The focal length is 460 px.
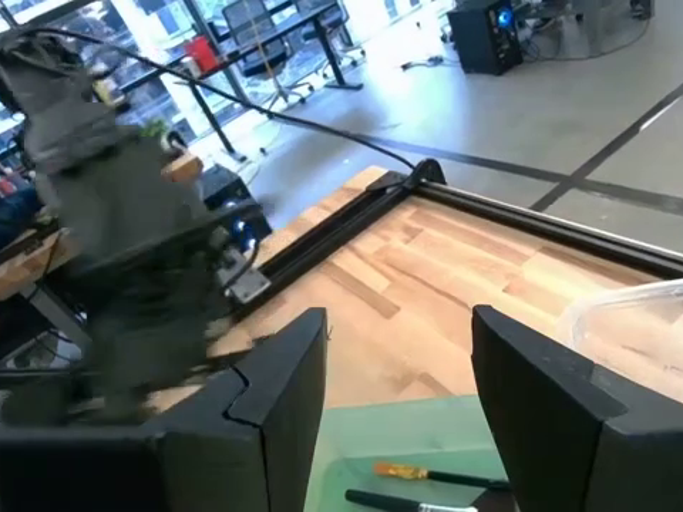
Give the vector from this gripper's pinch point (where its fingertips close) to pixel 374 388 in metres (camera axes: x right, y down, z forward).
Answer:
(0.020, 0.125, 0.390)

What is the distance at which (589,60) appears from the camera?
2925 millimetres

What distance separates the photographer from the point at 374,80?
455.0cm

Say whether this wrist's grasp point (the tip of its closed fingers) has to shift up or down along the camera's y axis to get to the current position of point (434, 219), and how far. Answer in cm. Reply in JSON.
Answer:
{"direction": "up", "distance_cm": 7.3}

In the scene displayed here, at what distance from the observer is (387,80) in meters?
4.392

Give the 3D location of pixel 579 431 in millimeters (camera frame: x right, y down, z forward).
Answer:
(34, 25, 64)

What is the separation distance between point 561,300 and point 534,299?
0.028m

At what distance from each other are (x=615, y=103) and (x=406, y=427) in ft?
8.513

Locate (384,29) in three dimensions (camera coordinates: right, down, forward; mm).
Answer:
(467, -2429, 4919)

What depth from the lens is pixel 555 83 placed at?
2875mm

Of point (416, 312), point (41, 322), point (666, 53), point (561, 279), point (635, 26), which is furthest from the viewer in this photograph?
point (635, 26)

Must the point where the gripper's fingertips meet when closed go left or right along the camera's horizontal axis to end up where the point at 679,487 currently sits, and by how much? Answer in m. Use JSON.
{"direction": "right", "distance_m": 0.020}

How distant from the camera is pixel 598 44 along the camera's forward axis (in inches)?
115.27

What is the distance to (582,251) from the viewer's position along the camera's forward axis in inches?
20.55

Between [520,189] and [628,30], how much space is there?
180.4 centimetres

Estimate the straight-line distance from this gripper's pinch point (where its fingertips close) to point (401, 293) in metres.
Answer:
0.500

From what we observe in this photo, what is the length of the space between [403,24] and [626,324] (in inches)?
202.40

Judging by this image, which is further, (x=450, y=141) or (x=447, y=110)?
(x=447, y=110)

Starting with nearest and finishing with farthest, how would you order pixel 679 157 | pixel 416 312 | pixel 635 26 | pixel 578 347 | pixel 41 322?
1. pixel 578 347
2. pixel 416 312
3. pixel 41 322
4. pixel 679 157
5. pixel 635 26

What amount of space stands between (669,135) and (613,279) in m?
2.002

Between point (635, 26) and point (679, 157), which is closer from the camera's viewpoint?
point (679, 157)

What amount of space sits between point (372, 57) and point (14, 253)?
13.884 ft

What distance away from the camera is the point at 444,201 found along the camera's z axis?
72.1 centimetres

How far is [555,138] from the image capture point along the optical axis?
2.365m

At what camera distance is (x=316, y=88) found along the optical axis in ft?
16.496

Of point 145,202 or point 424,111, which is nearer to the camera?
point 145,202

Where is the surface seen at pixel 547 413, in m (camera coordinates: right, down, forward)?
(0.033, 0.026, 0.074)
